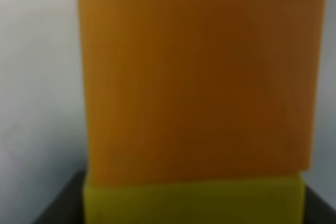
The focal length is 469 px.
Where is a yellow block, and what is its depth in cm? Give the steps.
Pixel: (192, 219)
Edge pixels: (85, 217), (303, 217)
Size in pixels = 303 - 85 = 218 px
Physical size: about 4.8 cm
Distance from the camera = focal length * physical size / size in pixels = 469 * 4.8 / 218 = 10.3 cm
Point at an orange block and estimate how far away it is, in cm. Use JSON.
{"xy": [198, 56], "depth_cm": 9.2}
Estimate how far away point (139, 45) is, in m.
0.091
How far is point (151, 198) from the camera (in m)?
0.101
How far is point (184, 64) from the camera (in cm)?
9.3
